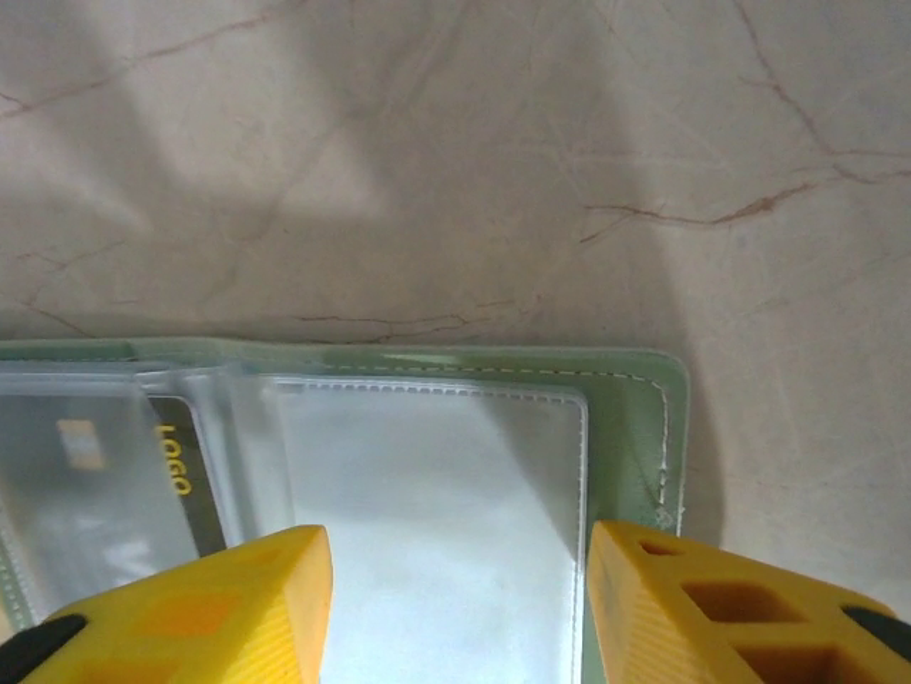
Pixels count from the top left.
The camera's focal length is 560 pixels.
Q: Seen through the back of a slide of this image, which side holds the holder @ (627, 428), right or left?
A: left
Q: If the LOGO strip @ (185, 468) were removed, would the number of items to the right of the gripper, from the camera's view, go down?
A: no
